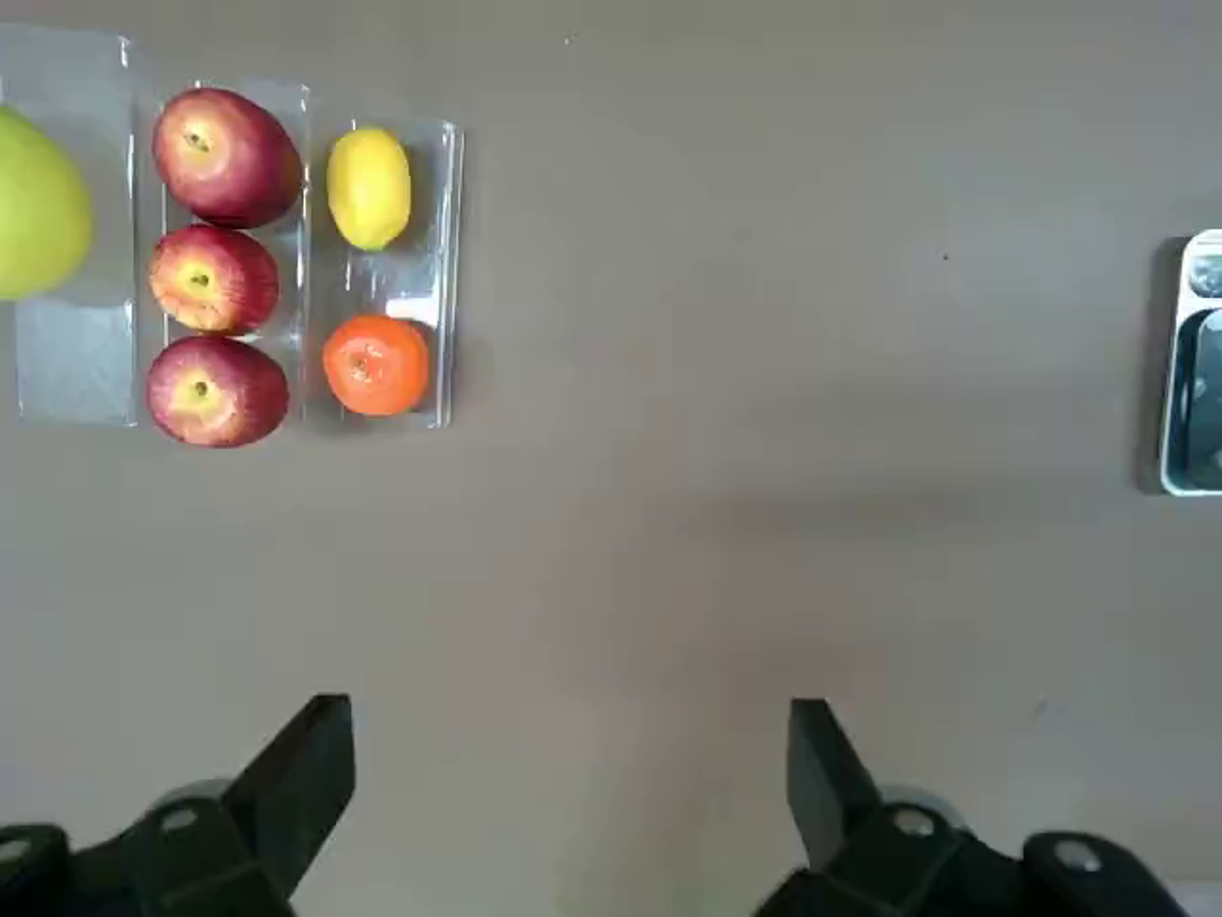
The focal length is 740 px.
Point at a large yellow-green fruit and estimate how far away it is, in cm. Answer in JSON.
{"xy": [44, 195], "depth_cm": 39.6}
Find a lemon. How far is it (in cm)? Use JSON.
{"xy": [367, 167], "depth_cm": 50.6}
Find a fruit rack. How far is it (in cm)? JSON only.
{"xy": [90, 335], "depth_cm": 53.0}
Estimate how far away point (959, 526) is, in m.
0.612
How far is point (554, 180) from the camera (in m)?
0.573
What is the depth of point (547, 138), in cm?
56.8
